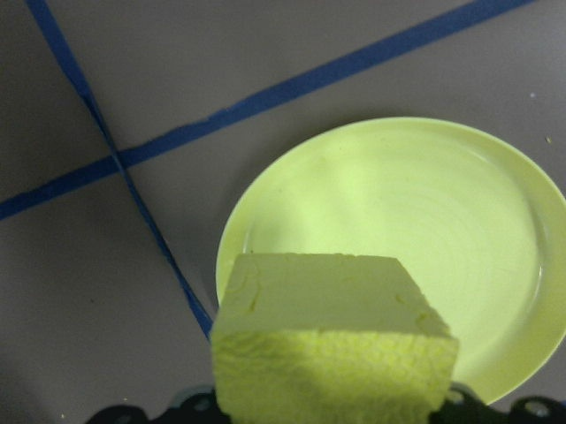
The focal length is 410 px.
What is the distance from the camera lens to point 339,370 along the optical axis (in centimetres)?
9.8

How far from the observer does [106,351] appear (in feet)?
0.97

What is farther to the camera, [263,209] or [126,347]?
[126,347]

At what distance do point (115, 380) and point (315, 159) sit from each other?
0.742ft

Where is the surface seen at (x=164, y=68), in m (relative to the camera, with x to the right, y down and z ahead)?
(-0.067, -0.078, 0.223)

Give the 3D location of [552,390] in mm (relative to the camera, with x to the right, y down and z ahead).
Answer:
(183, 124, 280)

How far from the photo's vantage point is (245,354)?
96mm

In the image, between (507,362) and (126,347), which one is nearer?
(507,362)

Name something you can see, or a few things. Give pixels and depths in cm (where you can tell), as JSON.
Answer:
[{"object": "yellow plate", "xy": [399, 253]}, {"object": "yellow foam block", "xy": [332, 339], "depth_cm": 9.6}]

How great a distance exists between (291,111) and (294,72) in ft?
0.07

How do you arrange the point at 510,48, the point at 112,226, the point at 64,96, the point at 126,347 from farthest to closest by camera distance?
1. the point at 126,347
2. the point at 112,226
3. the point at 64,96
4. the point at 510,48

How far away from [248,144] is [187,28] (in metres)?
0.07

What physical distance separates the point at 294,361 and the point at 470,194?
0.571ft

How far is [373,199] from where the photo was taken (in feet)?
0.78

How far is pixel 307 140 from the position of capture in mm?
228

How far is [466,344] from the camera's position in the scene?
0.27m

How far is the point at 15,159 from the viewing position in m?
0.25

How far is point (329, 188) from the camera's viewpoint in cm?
23.6
